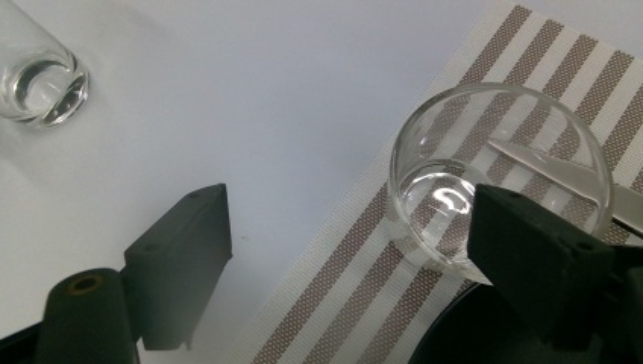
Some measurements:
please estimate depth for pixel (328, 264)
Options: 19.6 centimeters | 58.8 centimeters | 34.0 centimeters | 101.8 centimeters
19.6 centimeters

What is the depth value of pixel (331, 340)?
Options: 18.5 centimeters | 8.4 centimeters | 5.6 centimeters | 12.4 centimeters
18.5 centimeters

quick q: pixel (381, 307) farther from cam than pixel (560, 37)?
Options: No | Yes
No

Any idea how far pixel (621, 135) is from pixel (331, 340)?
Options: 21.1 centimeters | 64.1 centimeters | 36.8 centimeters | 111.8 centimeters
21.1 centimeters

